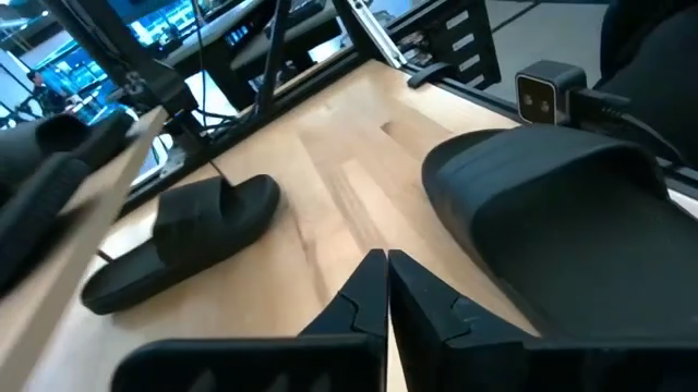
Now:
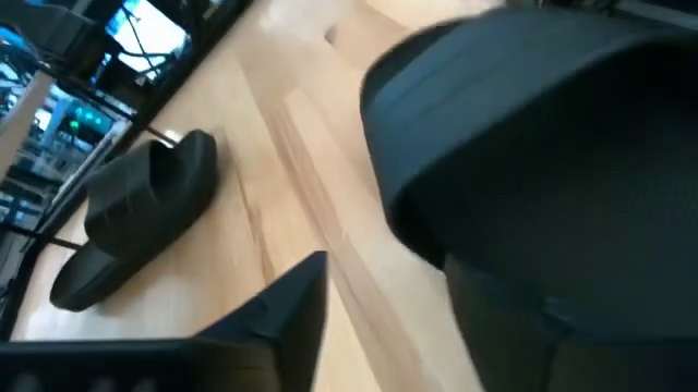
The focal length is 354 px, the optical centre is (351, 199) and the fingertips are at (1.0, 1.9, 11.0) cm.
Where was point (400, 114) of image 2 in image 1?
[468, 172]
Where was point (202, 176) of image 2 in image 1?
[266, 210]
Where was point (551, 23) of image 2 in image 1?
[565, 134]
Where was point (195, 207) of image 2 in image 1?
[253, 234]
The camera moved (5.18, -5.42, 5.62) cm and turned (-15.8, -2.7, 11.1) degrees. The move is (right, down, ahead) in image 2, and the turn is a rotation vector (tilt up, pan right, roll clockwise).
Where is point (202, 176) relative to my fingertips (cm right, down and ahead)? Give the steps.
Same point in image 1: (266, 210)
Lens distortion: small
Corrected for the turn = (266, 210) rotated by (15.8, 2.7, -11.1) degrees = (276, 127)
Shift in x = 276 - 202 = 74 px
Pixels from centre = 276 - 351 = -75 px
Depth = (focal length * move right - pixels from centre * move ahead) / shift = (354 * 5.18 - (-75) * 5.62) / 74 = (1833.72 - (-421.5)) / 74 = 2255.22 / 74 = 30.5 cm
Right of the camera = (x - centre x) * depth / focal length = (202 - 351) * 30.5 / 354 = -12.8 cm
Down from the camera = (y - centre y) * depth / focal length = (176 - 199) * 30.5 / 354 = -2.0 cm
From the fingertips = (right, down, depth) - fingertips = (-12.8, -2.0, 30.5) - (1.0, 1.9, 11.0) = (-13.8, -3.9, 19.5) cm
Is that point where the fingertips would close? no
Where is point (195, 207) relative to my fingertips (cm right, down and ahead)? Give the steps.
Same point in image 1: (253, 234)
Lens distortion: small
Corrected for the turn = (253, 234) rotated by (15.8, 2.7, -11.1) degrees = (269, 153)
Shift in x = 269 - 195 = 74 px
Pixels from centre = 269 - 351 = -82 px
Depth = (focal length * move right - pixels from centre * move ahead) / shift = (354 * 5.18 - (-82) * 5.62) / 74 = (1833.72 - (-460.84)) / 74 = 2294.56 / 74 = 31.0 cm
Right of the camera = (x - centre x) * depth / focal length = (195 - 351) * 31.0 / 354 = -13.7 cm
Down from the camera = (y - centre y) * depth / focal length = (207 - 199) * 31.0 / 354 = 0.7 cm
From the fingertips = (right, down, depth) - fingertips = (-13.7, 0.7, 31.0) - (1.0, 1.9, 11.0) = (-14.7, -1.2, 20.0) cm
Is that point where the fingertips would close? no
